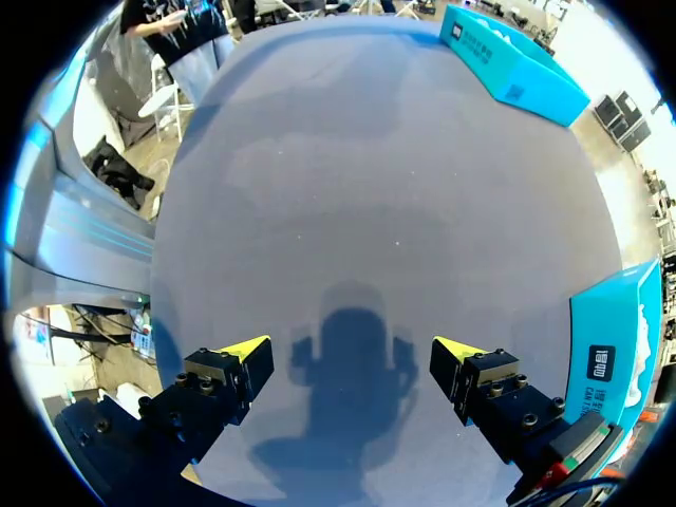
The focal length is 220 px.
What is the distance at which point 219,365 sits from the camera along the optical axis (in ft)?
0.213

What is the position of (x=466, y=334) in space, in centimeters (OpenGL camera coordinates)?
(12.9, -8.5, -21.9)

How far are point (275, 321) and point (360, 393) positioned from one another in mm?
121

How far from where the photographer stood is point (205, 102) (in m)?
0.314

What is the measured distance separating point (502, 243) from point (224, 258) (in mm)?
351

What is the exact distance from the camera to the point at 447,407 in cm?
20.1

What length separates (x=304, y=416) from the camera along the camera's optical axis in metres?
0.202

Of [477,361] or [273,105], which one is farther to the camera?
[273,105]

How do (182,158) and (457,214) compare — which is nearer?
(457,214)

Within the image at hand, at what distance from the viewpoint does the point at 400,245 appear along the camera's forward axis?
24.1 centimetres

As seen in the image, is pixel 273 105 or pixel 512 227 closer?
pixel 512 227

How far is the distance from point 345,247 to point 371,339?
10.2cm

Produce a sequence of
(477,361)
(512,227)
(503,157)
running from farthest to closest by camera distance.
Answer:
(503,157) → (512,227) → (477,361)

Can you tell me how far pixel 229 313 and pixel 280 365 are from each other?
3.35 inches

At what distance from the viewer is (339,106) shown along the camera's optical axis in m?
0.290

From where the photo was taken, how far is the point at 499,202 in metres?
0.253

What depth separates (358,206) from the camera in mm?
252

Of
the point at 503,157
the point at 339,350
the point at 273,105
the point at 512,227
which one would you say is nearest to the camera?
the point at 339,350

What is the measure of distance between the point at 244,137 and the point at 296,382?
35.0 centimetres

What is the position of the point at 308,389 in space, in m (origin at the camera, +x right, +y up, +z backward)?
(-0.048, -0.141, -0.209)

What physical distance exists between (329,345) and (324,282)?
6.8 cm

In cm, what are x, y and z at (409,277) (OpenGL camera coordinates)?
(6.1, -1.9, -23.4)

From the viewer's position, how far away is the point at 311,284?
0.234 metres
